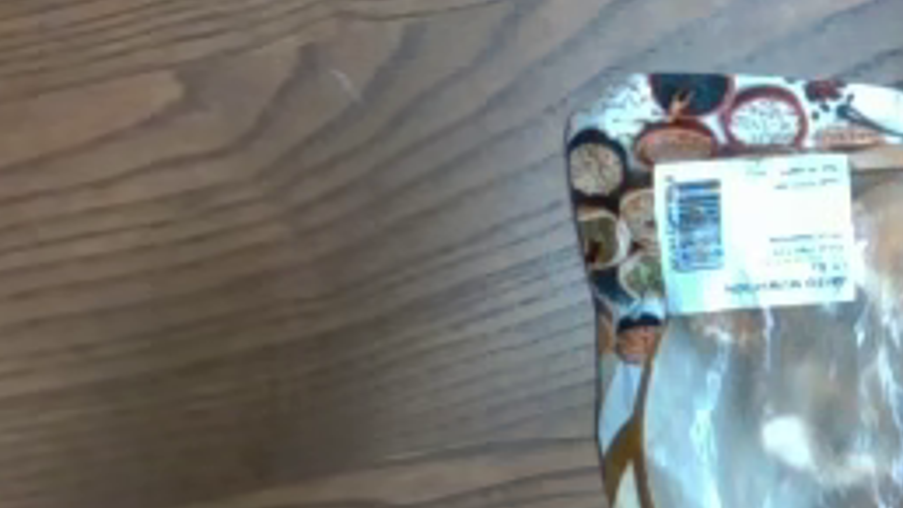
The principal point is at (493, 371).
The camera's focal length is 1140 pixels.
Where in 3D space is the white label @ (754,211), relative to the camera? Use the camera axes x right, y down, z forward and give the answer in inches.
2.6, -1.6, 11.3

